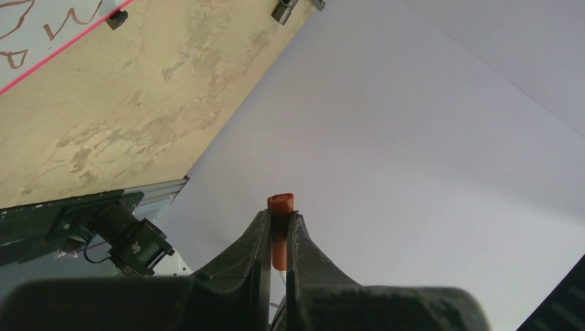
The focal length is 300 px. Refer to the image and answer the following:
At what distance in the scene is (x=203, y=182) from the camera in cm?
84.0

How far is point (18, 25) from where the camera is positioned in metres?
0.164

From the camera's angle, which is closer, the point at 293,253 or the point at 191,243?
the point at 293,253

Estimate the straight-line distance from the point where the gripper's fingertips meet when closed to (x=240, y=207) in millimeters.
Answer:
707

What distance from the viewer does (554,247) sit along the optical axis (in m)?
0.750

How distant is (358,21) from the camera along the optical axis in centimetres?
78.2

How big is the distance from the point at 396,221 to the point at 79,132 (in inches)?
27.89

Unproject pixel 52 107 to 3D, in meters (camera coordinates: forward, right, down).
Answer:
(0.323, -0.270, -0.066)

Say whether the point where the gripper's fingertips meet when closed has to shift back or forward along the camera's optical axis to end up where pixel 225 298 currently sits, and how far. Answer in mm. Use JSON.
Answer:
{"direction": "back", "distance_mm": 106}

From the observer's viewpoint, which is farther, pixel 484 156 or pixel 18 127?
pixel 484 156

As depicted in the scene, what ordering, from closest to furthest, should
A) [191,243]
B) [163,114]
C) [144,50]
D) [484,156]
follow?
1. [144,50]
2. [163,114]
3. [484,156]
4. [191,243]

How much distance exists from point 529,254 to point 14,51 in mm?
1012

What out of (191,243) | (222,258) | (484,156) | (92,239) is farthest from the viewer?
(191,243)

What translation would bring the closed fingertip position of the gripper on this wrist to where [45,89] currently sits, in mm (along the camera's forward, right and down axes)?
(153, -251, -105)

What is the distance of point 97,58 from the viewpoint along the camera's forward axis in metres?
0.327

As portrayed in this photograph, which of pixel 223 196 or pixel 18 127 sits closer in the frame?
pixel 18 127

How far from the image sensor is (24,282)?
1.640 ft

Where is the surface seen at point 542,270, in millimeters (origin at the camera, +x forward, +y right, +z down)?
(755, 632, 264)

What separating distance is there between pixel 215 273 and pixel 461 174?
0.826m

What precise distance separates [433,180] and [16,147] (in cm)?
80.8

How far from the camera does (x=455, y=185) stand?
0.771 metres

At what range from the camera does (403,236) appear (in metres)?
0.789

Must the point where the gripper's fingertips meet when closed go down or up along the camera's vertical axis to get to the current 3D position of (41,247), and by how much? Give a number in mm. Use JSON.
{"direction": "down", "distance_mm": 104}

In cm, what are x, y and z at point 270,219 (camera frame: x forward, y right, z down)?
(13.0, -1.2, 2.3)

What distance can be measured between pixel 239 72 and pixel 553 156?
805 mm

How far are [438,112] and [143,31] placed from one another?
0.693 m

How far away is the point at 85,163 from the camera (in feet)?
1.425
